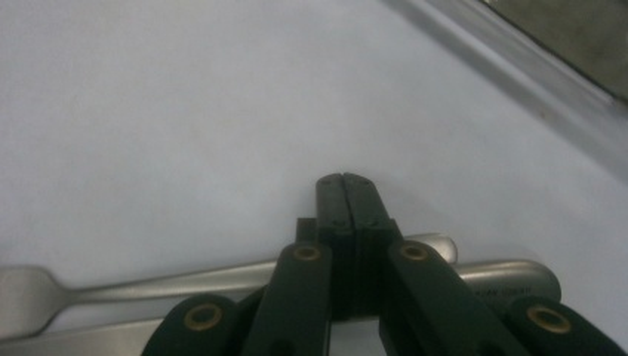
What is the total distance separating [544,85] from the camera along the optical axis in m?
0.122

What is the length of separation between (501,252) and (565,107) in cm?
6.1

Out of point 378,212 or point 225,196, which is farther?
point 225,196

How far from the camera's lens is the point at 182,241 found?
110 millimetres

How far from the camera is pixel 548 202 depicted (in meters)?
0.114

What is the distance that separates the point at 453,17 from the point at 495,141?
0.173 ft

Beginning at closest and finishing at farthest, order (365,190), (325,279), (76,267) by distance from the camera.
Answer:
(325,279), (365,190), (76,267)

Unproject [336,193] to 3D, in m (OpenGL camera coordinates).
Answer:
(0.006, -0.004, -0.087)

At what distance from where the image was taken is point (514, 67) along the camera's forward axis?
0.123 meters

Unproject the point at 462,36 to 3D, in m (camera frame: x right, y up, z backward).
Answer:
(0.059, 0.056, -0.126)

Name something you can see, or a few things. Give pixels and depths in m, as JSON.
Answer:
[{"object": "fork handle", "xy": [222, 275], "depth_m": 0.104}]

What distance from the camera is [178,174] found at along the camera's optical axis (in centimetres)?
11.5

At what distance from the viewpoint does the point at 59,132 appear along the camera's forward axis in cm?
11.8

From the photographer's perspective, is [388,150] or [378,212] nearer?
[378,212]

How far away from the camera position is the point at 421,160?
11.6cm

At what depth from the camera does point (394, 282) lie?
6.6 centimetres

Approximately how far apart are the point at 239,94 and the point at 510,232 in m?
0.109

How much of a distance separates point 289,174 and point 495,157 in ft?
0.246
